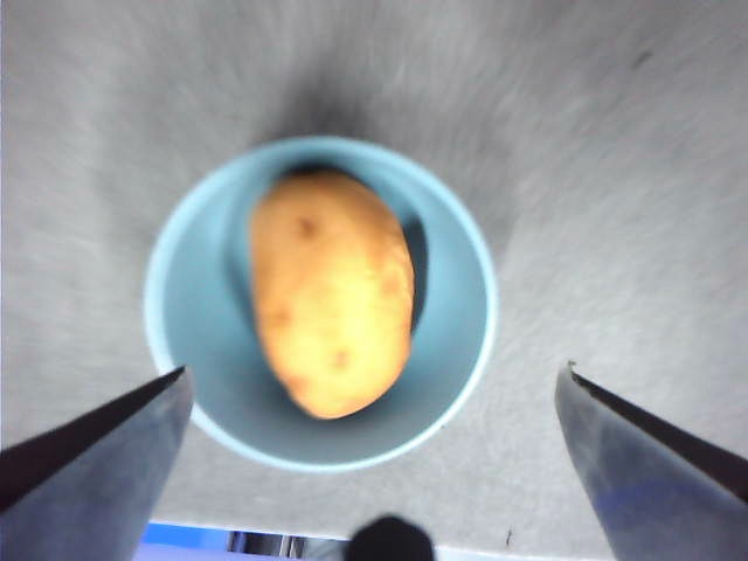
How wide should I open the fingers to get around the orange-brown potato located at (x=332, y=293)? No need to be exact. approximately 59 mm
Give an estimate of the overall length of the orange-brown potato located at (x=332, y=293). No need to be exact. approximately 93 mm
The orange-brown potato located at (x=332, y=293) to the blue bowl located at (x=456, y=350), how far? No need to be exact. approximately 59 mm
